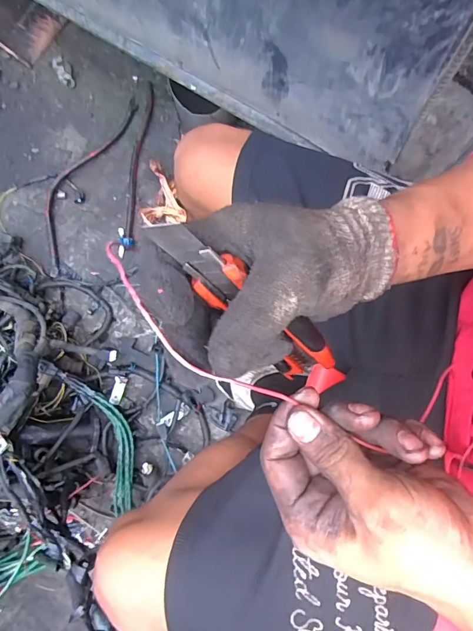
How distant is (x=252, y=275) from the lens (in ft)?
0.70

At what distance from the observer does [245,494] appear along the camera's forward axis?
39.5cm

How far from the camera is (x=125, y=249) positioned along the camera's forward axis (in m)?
0.91

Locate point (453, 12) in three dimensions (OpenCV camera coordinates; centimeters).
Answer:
(21.4, -29.9, 41.7)

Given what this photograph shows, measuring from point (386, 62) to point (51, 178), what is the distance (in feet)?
2.36

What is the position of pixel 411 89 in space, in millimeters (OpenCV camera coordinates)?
(220, -283, 531)

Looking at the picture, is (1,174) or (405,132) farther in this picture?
(1,174)

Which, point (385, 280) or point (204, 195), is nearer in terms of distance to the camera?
point (385, 280)

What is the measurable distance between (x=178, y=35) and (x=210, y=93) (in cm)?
9.9

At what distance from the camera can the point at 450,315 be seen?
37.9 centimetres

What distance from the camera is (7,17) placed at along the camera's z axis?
36.84 inches

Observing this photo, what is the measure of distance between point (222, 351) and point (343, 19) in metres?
0.49

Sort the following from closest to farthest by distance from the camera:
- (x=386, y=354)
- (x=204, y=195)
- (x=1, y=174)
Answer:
(x=386, y=354) < (x=204, y=195) < (x=1, y=174)

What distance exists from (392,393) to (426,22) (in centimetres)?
38.7

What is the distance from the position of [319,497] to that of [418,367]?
0.675ft

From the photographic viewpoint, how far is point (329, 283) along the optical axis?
0.719ft

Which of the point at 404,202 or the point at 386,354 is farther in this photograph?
the point at 386,354

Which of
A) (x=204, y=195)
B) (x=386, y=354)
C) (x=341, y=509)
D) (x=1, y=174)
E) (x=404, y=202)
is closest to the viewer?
(x=341, y=509)

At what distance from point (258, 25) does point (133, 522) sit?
619 millimetres

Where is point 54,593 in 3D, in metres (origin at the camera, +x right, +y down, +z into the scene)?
(-0.343, 0.524, 0.797)

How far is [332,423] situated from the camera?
0.22 m

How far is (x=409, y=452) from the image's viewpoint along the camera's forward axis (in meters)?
0.20

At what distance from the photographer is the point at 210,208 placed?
0.45 m
